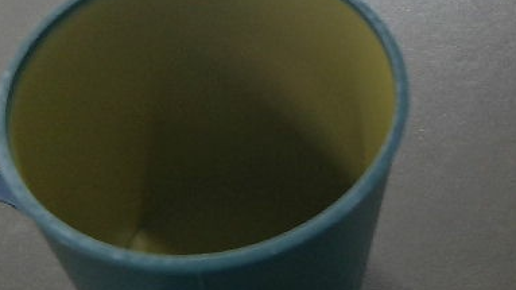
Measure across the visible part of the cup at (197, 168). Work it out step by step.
True size ≈ 7.3 cm
Endpoints: (2, 168), (388, 168)
Size in pixels = 388 − 2 = 386 px
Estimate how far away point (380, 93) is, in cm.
14.7
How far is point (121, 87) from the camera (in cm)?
16.5
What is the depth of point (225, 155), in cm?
19.8
